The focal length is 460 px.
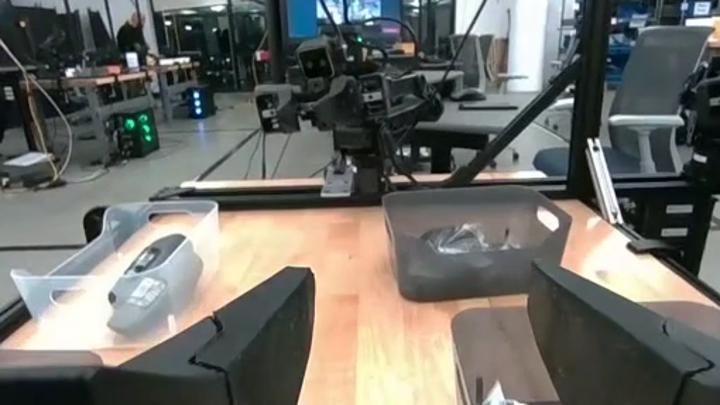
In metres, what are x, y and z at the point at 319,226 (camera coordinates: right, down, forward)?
(-0.061, 0.036, 0.703)

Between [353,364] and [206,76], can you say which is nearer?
[353,364]

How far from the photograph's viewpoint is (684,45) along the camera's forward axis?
1817 mm

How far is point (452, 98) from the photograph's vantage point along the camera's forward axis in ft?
4.621

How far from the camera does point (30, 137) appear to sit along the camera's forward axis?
11.393ft

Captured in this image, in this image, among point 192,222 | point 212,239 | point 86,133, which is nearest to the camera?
point 212,239

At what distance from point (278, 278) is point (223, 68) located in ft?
17.738

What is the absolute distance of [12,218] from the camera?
9.417 ft

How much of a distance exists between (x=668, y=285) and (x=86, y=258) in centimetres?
65.0

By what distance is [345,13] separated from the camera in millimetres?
1287

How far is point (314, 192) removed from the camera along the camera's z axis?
81.7cm

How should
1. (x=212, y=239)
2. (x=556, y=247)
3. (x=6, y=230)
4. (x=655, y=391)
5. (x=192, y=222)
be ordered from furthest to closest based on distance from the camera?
(x=6, y=230) → (x=192, y=222) → (x=212, y=239) → (x=556, y=247) → (x=655, y=391)

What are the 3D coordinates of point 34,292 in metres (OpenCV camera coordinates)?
(-0.293, 0.081, 0.420)

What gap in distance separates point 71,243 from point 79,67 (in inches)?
72.62

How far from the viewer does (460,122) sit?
1.110 m

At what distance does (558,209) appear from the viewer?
51.0 centimetres

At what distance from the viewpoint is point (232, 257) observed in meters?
0.618

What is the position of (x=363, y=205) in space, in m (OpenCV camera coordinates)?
(0.007, 0.005, 0.781)

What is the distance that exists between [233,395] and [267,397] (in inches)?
0.55

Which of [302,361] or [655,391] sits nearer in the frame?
[655,391]

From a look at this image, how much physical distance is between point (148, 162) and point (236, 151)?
0.757 m

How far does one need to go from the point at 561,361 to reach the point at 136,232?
64.0 centimetres

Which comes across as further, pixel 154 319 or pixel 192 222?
pixel 192 222
